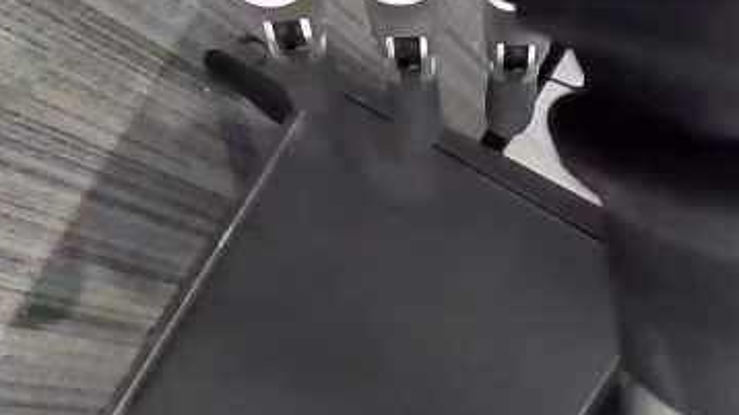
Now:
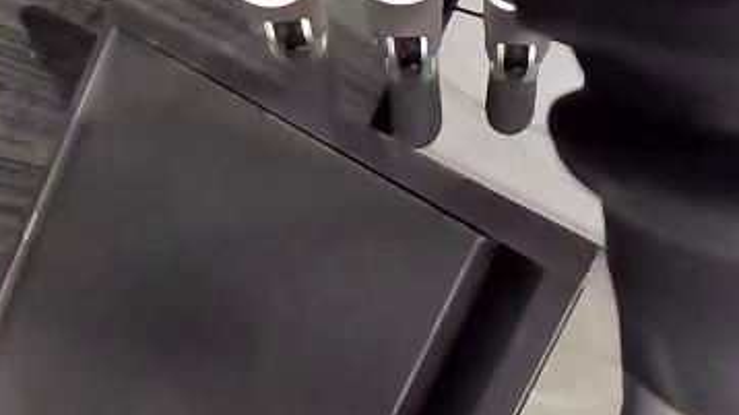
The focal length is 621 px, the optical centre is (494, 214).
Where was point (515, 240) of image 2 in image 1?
hidden
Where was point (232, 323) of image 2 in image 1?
[427, 331]
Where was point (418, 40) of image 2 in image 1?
on the gripper
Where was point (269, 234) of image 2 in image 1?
[465, 263]
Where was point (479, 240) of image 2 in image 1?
hidden
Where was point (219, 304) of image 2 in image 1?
[415, 315]
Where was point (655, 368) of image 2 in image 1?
on the gripper
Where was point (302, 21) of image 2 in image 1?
on the gripper
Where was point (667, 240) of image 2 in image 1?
on the gripper
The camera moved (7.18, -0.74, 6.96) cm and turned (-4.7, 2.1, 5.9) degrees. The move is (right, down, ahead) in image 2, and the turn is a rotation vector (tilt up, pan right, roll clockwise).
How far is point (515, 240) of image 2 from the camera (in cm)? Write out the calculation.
Same point in image 1: hidden, so can't triangulate
Estimated depth ≈ 20.7 cm
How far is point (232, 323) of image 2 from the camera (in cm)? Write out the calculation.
Same point in image 1: (427, 331)
Lens distortion: small
With the camera's turn undone = (427, 331) rotated by (4.7, -2.1, -5.9) degrees = (415, 287)
Shift in x = 415 - 232 = 183 px
Pixels from centre = 415 - 494 = -79 px
Depth = (focal length · move right - pixels from centre · move ahead) / shift = (621 · 7.18 - (-79) · 6.96) / 183 = (4458.78 - (-549.84)) / 183 = 5008.62 / 183 = 27.4 cm
